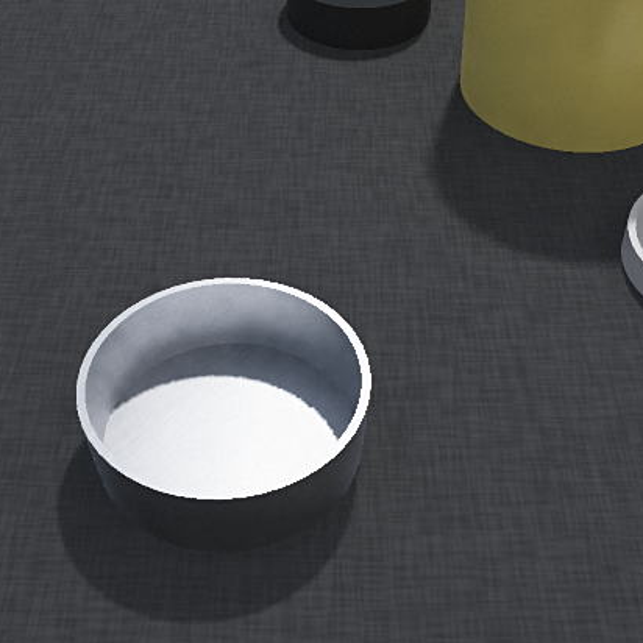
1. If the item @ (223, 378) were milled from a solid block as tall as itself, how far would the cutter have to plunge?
24 mm
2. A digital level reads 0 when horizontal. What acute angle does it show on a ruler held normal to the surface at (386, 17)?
0 deg
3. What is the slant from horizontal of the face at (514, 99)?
88 deg
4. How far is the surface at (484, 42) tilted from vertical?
2 deg
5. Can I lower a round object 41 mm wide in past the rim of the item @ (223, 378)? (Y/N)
Y
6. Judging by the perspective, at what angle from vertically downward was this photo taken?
45 deg
